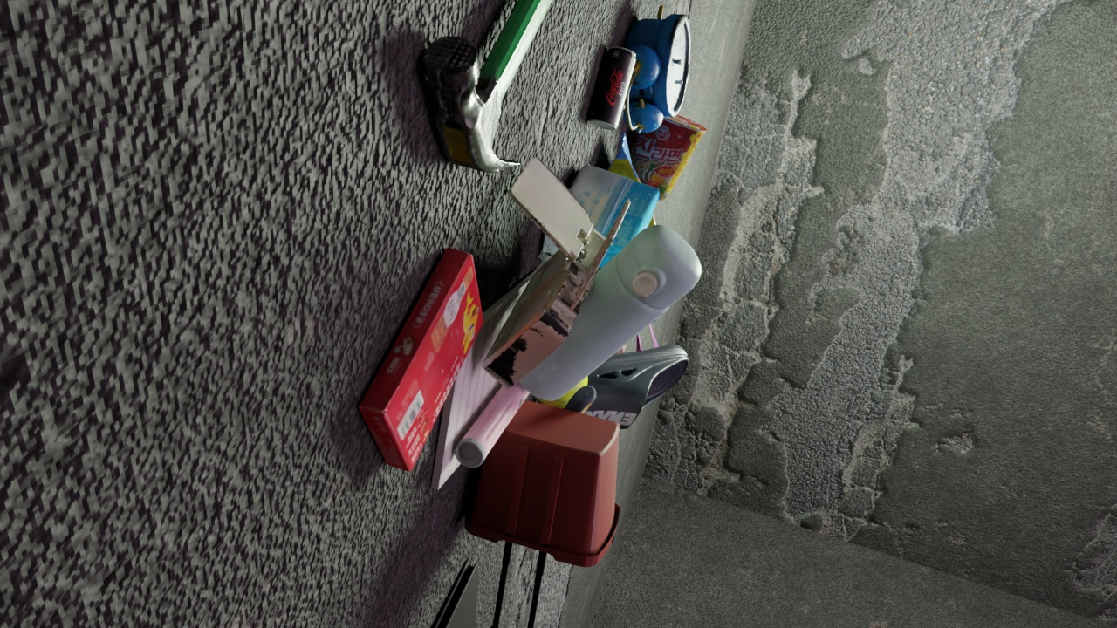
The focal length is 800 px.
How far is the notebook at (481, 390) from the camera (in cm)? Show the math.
Endpoints: (529, 274), (435, 490)
Actual size ≈ 21.7 cm
Size in the image = √((529 - 435)² + (490 - 274)²) = 236 px
Depth = focal length · actual size / size in the image = 800 · 21.7 / 236 = 73.6 cm
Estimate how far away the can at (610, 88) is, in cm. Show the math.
Endpoints: (622, 47), (601, 127)
Actual size ≈ 8.8 cm
Size in the image = √((622 - 601)² + (127 - 47)²) = 83 px
Depth = focal length · actual size / size in the image = 800 · 8.8 / 83 = 84.8 cm
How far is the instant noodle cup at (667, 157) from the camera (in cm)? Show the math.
Endpoints: (678, 115), (641, 182)
Actual size ≈ 10.7 cm
Size in the image = √((678 - 641)² + (182 - 115)²) = 77 px
Depth = focal length · actual size / size in the image = 800 · 10.7 / 77 = 111.2 cm
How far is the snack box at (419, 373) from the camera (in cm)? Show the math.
Endpoints: (472, 256), (378, 451)
Actual size ≈ 14.9 cm
Size in the image = √((472 - 378)² + (451 - 256)²) = 216 px
Depth = focal length · actual size / size in the image = 800 · 14.9 / 216 = 55.2 cm
